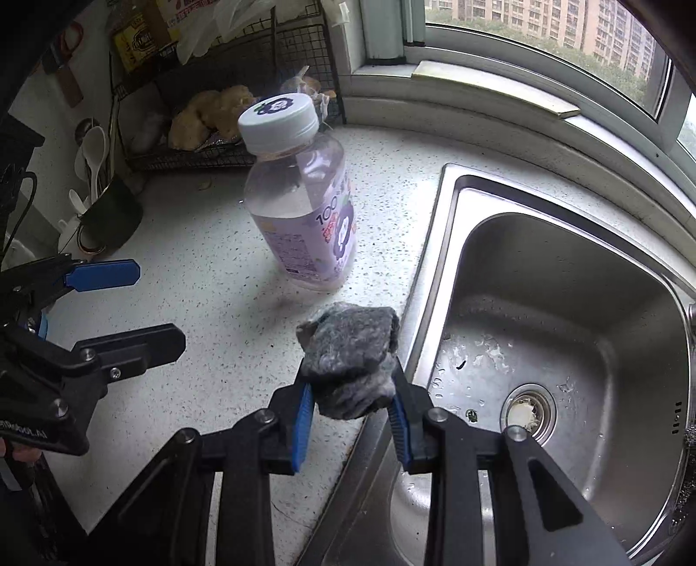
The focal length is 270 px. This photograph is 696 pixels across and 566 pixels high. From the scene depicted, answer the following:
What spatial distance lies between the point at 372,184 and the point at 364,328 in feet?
0.709

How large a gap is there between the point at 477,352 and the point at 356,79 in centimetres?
43.6

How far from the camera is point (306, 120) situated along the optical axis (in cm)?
11.9

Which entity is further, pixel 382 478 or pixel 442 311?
pixel 442 311

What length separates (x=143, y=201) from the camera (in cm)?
33.4

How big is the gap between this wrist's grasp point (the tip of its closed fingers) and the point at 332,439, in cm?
7.8

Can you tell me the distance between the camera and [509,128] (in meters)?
0.251

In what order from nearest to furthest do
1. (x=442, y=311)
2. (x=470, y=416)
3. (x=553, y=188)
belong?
(x=442, y=311)
(x=553, y=188)
(x=470, y=416)

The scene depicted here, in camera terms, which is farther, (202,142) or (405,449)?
(202,142)

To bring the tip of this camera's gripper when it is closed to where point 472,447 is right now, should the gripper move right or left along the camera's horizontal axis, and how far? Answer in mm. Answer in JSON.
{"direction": "right", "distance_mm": 32}

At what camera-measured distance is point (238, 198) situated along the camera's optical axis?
29.1cm

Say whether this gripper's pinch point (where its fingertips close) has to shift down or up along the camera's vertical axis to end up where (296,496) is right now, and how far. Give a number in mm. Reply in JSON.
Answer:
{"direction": "down", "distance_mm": 110}

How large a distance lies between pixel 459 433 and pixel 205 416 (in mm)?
203

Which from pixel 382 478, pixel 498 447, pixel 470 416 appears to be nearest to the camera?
pixel 498 447

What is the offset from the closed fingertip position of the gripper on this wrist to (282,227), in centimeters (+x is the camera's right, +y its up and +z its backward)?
(-4.3, 7.9, -2.6)

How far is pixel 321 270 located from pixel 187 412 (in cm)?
17.2

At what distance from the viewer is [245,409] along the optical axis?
0.602ft

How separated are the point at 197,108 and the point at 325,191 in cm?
28.1

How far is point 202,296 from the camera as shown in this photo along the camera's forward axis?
23.4 centimetres

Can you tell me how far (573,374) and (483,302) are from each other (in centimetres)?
21.8

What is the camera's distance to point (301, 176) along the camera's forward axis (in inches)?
5.58

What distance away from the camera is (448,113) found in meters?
0.275

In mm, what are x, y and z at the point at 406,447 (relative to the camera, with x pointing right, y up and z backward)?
(16, -44, -68)

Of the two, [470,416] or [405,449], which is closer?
[405,449]

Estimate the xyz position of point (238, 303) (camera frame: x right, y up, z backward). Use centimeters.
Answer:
(-10.3, -0.6, -22.6)

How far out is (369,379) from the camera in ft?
0.306

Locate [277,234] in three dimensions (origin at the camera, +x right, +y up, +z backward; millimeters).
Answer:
(-47, 39, -162)
